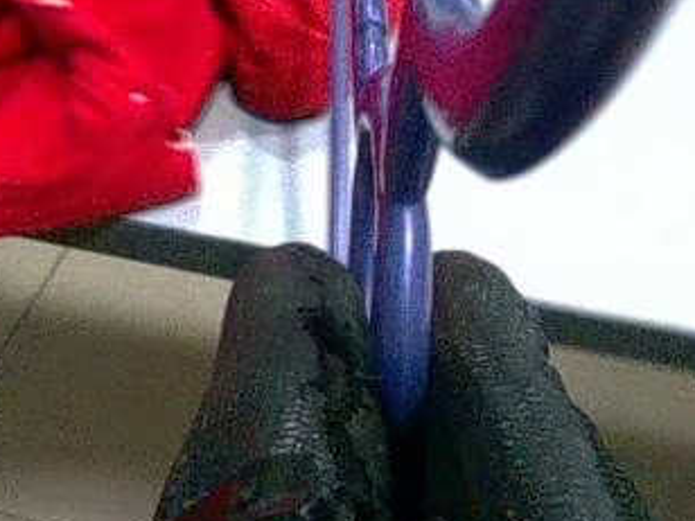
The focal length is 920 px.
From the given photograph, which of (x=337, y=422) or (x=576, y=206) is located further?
(x=576, y=206)

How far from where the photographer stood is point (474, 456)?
6.6 centimetres

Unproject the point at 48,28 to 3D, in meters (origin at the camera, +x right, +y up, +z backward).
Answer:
(-0.082, 0.063, -0.242)

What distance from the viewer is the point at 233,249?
0.227 metres

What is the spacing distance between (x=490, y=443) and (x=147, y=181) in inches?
6.60

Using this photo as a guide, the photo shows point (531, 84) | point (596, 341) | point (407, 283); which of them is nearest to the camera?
point (531, 84)

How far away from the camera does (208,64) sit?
0.247 m

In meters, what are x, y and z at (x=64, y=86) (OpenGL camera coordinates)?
(-0.075, 0.046, -0.235)

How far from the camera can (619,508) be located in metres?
0.064

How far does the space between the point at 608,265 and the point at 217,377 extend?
0.188m

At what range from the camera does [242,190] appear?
0.781 ft

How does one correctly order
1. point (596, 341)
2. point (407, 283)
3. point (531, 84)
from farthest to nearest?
point (596, 341), point (407, 283), point (531, 84)

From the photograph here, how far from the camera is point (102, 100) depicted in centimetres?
22.1

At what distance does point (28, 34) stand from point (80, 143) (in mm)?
54

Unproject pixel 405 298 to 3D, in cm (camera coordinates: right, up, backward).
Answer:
(0.5, -0.3, -7.7)

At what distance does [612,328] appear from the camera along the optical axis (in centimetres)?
23.2

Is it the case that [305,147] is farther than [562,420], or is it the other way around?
[305,147]

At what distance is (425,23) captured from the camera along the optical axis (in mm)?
64

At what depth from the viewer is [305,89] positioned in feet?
0.809

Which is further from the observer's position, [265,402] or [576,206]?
[576,206]

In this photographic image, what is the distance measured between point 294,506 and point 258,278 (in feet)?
0.085

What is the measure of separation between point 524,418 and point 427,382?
0.011 meters
